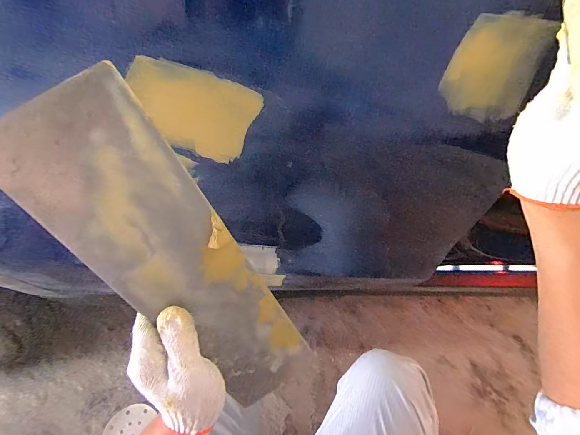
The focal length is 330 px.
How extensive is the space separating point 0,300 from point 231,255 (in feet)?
2.04

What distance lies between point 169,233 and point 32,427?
976 mm

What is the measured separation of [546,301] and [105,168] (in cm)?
36.6

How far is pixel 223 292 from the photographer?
0.922 ft

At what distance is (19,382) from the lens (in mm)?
861

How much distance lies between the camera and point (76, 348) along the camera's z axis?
90.4 centimetres

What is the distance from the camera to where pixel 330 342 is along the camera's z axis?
1001 mm

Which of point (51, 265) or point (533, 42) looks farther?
point (51, 265)

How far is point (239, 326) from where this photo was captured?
307 millimetres

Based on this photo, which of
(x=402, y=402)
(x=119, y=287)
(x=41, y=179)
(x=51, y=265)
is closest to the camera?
(x=41, y=179)

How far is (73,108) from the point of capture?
19.1 cm

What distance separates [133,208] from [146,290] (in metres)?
0.07

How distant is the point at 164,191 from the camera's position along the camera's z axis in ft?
0.75

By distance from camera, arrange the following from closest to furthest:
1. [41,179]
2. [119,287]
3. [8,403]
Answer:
[41,179], [119,287], [8,403]

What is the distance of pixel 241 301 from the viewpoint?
291mm

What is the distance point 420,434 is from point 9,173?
58.5cm

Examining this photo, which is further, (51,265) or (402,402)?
(51,265)

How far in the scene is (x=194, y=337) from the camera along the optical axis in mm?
274

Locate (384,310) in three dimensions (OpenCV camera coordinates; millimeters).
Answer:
(312, 308, 1083)

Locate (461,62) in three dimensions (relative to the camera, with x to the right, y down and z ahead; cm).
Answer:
(14.4, -13.1, 27.6)

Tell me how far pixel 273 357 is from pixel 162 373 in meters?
0.12

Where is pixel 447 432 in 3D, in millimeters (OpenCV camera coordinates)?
(448, 615, 934)

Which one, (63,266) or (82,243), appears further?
(63,266)
